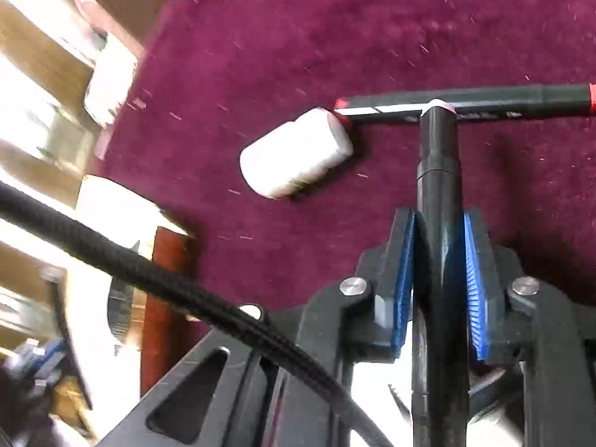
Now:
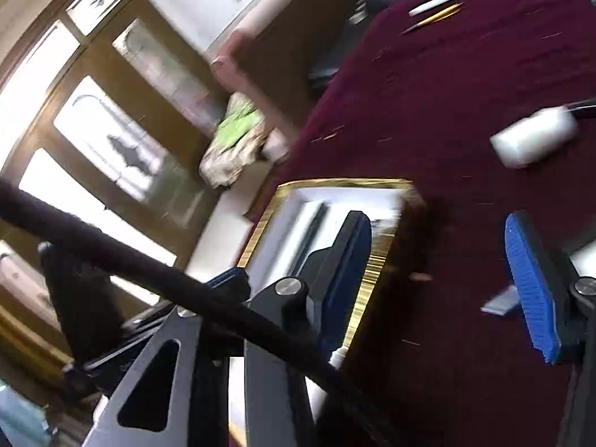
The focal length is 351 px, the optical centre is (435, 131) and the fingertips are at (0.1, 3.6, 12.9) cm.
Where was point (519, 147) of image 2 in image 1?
[266, 176]
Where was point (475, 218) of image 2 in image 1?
[226, 257]
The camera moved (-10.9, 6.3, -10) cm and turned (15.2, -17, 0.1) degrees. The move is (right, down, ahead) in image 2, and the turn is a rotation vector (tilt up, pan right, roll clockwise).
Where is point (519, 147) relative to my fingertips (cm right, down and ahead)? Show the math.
Same point in image 1: (266, 176)
Lens distortion: too large to triangulate
Depth by eye ≈ 28.7 cm
Right of the camera = (x - centre x) · depth / focal length = (519 - 435) · 28.7 / 351 = 6.9 cm
Down from the camera = (y - centre y) · depth / focal length = (147 - 131) · 28.7 / 351 = 1.3 cm
From the fingertips = (right, down, depth) - fingertips = (6.9, 1.3, 28.7) - (0.1, 3.6, 12.9) = (6.8, -2.3, 15.8) cm
Would the fingertips close on that exact spot? no
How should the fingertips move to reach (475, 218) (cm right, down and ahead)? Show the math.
Same point in image 1: (226, 257)
Lens distortion: too large to triangulate
Depth by eye ≈ 29.9 cm
Right of the camera ≈ 3.5 cm
Down from the camera ≈ 7.6 cm
From the fingertips = (right, down, depth) - fingertips = (3.5, 7.6, 29.9) - (0.1, 3.6, 12.9) = (3.4, 4.0, 17.0) cm
Would the fingertips close on that exact spot? no
